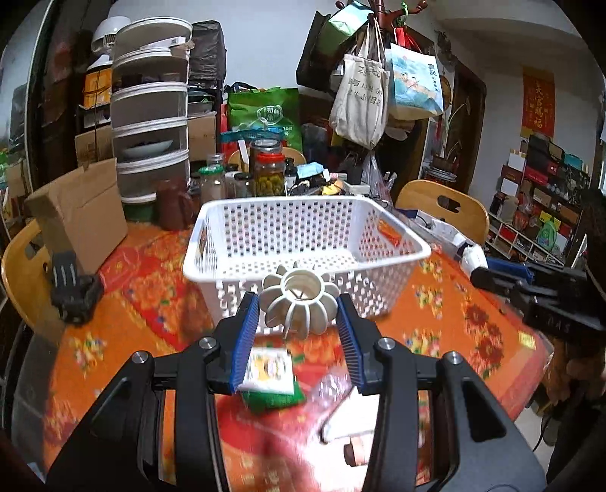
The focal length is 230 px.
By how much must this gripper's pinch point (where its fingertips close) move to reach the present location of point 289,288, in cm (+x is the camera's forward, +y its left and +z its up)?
(0.3, 0.4, 0.6)

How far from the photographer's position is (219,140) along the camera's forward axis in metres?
1.064

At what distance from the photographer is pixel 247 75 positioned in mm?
1195

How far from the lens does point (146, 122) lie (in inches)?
18.33

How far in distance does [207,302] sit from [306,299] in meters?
0.157

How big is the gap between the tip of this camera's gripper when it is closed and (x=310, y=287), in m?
0.011

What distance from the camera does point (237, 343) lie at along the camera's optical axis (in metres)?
0.079

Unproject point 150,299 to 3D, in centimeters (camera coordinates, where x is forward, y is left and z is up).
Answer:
(34.9, 26.2, -10.8)

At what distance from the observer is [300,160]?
1.182 meters

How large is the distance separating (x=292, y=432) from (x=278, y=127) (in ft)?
4.134

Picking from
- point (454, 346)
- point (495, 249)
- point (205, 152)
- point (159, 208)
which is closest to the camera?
point (454, 346)

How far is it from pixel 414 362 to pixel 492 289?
0.136 metres

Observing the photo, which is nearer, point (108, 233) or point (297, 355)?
point (297, 355)

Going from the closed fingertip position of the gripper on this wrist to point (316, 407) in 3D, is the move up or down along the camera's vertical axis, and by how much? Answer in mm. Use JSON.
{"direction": "down", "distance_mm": 168}

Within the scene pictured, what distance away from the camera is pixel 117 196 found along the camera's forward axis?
0.460 m

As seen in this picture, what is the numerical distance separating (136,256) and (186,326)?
0.262 metres

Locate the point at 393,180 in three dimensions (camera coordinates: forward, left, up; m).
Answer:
(1.101, -0.497, 0.304)

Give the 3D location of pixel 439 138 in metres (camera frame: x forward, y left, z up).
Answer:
(2.049, -1.582, 1.117)

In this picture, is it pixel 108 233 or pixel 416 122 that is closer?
pixel 108 233

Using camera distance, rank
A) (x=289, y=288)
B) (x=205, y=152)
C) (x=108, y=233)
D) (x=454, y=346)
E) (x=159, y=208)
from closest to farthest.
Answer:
(x=289, y=288), (x=454, y=346), (x=108, y=233), (x=159, y=208), (x=205, y=152)

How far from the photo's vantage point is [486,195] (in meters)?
2.483

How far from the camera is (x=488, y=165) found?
238.3 cm

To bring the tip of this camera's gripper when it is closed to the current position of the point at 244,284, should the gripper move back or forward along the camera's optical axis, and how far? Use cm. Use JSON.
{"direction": "forward", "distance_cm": 10.5}

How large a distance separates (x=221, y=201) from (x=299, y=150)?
976 mm

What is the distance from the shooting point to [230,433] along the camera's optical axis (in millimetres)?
186

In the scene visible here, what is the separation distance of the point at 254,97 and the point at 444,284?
3.957 ft

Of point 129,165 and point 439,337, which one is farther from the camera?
point 129,165
